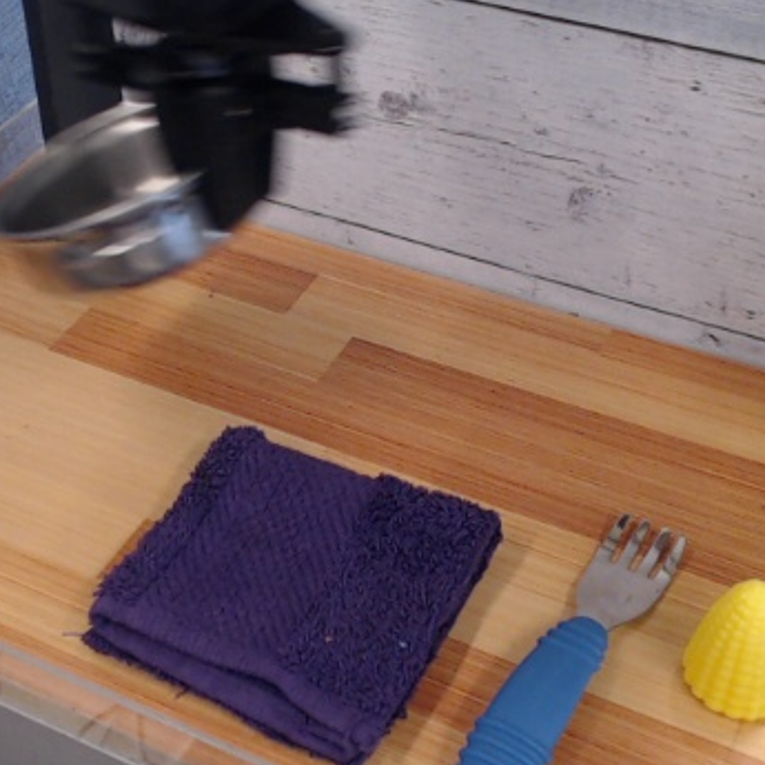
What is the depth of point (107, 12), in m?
0.409
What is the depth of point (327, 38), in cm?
37.9
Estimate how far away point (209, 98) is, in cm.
39.9
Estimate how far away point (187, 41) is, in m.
0.392
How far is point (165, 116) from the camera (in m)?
0.415
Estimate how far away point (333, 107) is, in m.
0.387
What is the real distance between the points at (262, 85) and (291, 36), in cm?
2.2
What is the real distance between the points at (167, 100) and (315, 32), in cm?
5.4
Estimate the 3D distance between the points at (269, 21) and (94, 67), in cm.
7.2
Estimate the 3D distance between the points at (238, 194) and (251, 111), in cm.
2.7
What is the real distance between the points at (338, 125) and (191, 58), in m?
0.060
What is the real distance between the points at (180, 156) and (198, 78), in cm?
2.5
